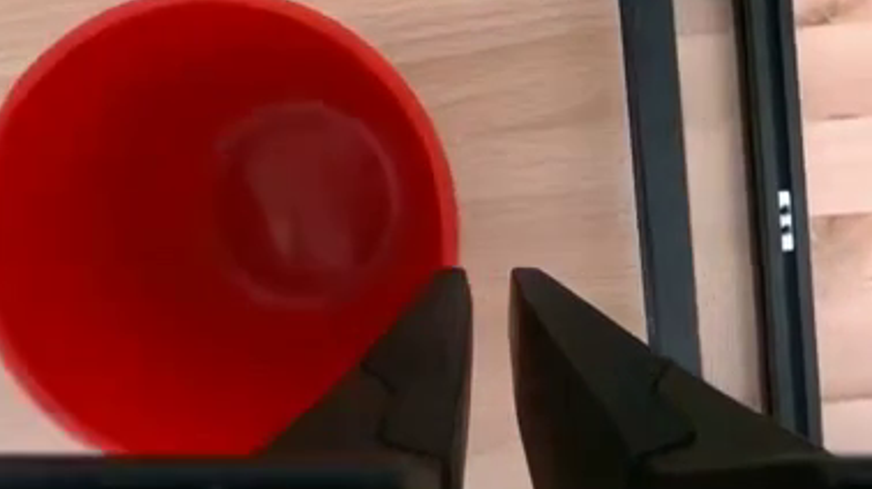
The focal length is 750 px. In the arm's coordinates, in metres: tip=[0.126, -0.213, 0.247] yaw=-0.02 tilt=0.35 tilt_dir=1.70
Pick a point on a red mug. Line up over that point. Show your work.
Red mug: pixel (211, 213)
Going straight down, the gripper lands at: (486, 227)
Gap right in the picture ≈ -0.075 m
Gap up in the picture ≈ 0.005 m
Picture right, in the arm's axes = (cos(yaw), sin(yaw)) = (cos(-0.02), sin(-0.02)) = (1.000, -0.020)
Picture up, in the arm's axes = (-sin(yaw), cos(yaw)) = (0.020, 1.000)
Move = gap right × picture right + gap up × picture up = -0.075 × (1.000, -0.020) + 0.005 × (0.020, 1.000) = (-0.075, 0.007) m
Target = tip + move = (0.126, -0.213) + (-0.075, 0.007) = (0.051, -0.206) m
Distance to move = √((-0.075)² + 0.007²) = 0.075 m
Already lined up (within 0.02 m)? 0.075 ≥ 0.02, so no
